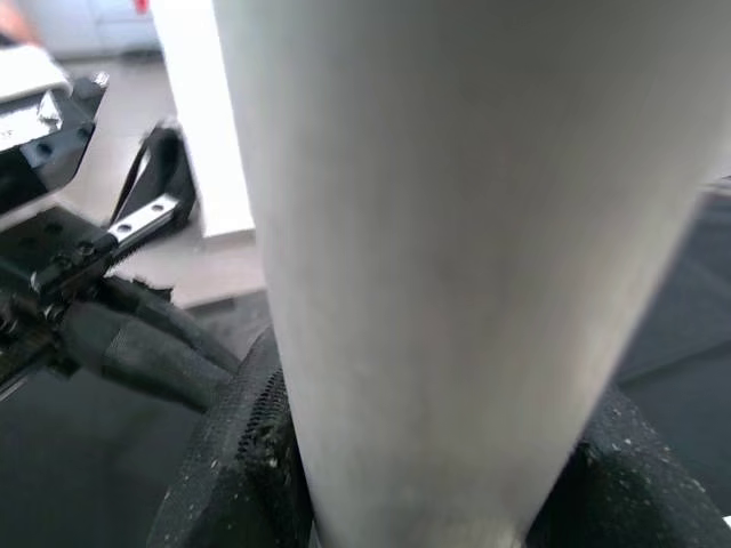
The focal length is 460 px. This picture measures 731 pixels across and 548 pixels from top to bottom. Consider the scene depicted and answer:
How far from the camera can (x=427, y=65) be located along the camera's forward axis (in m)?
0.041

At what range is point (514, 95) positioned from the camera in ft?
0.136

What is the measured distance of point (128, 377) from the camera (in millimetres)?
158

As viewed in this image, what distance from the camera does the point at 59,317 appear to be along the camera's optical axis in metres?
0.157

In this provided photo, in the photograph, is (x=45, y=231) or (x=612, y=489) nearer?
(x=612, y=489)

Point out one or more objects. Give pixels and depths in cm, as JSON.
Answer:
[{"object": "pale tube", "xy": [458, 263], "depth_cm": 4.7}]

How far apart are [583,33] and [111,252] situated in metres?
0.175

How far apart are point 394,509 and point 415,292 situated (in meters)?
0.029

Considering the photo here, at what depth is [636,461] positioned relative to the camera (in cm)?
5.9

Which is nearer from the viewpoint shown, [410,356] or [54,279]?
[410,356]

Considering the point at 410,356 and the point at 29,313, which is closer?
the point at 410,356

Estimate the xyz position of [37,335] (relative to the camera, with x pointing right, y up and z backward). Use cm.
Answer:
(-11.3, -2.2, -15.8)

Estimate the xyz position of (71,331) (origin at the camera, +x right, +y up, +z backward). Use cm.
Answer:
(-10.1, -2.1, -15.9)

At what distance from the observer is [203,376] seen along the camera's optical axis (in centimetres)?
16.0

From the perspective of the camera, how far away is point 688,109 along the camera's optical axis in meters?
0.043

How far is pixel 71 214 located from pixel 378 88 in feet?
0.540

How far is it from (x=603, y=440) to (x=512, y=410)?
1.4cm

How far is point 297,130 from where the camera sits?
4.8 centimetres
